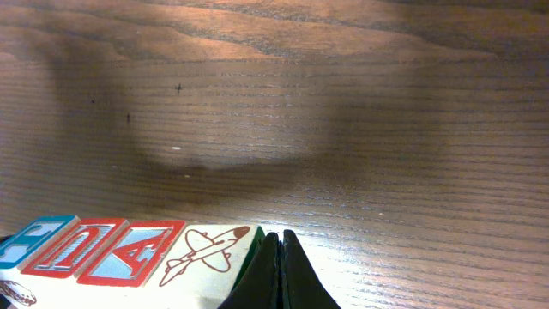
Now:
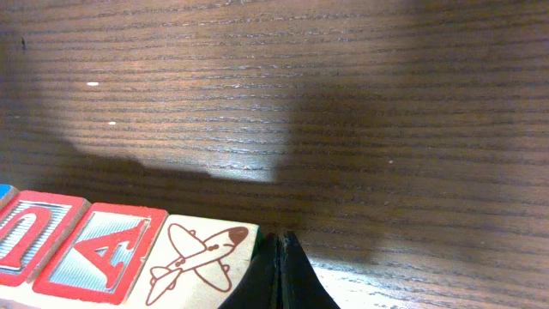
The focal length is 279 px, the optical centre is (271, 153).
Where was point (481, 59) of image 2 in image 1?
[435, 153]
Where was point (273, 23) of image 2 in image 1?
[306, 120]
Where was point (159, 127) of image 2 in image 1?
[223, 181]
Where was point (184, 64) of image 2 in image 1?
[244, 141]
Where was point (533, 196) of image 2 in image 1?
[470, 239]
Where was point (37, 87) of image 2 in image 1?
[133, 147]
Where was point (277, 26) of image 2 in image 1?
[309, 122]
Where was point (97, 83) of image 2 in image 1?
[179, 148]
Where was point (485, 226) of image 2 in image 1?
[442, 259]
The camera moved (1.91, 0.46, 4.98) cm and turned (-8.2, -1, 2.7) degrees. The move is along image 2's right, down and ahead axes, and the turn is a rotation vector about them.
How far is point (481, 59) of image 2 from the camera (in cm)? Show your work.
Match in image 1: (435, 153)
Lens distortion: small
With the camera's turn undone = (435, 153) rotated by (8.2, 1, -2.7) degrees = (443, 105)
Parallax in y = 105 - 59 = 46 px
Pixels from centre = 105 - 153 = -48 px
Depth = (focal length × move down - pixels from centre × move ahead) / parallax = (279 × 0.46 - (-48) × 4.98) / 46 = (128.34 - (-239.04)) / 46 = 367.38 / 46 = 8.0 cm
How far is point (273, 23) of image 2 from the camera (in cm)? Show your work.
Match in image 1: (306, 120)
Lens distortion: small
With the camera's turn undone = (306, 120) rotated by (8.2, 1, -2.7) degrees = (309, 77)
Parallax in y = 77 - 23 = 54 px
Pixels from centre = 77 - 153 = -76 px
Depth = (focal length × move down - pixels from centre × move ahead) / parallax = (279 × 0.46 - (-76) × 4.98) / 54 = (128.34 - (-378.48)) / 54 = 506.82 / 54 = 9.4 cm
